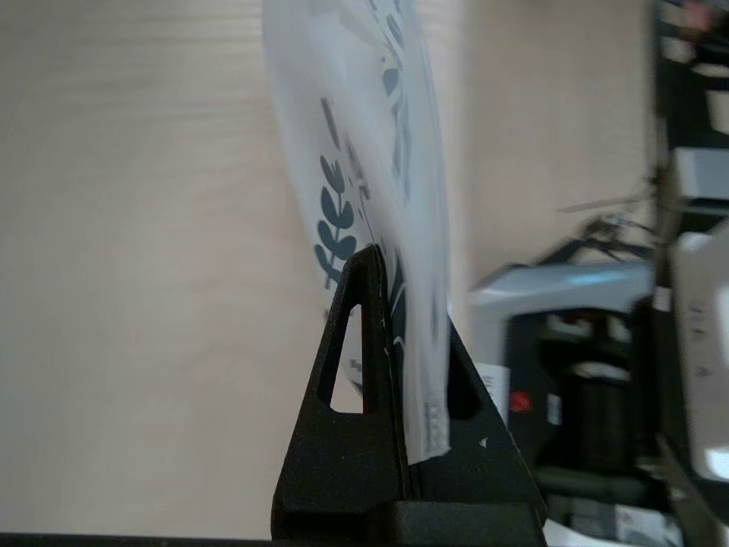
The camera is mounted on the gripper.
The depth of the point at [204, 112] is 28.5 cm.
The 3D distance between the point at [108, 313] and the point at [677, 252] comes to 44.9 cm.
The straight-line distance between the point at [539, 140] and the point at [204, 112] is 111.7 cm.
Looking through the camera, the point at [539, 140] is about 124.4 cm away.
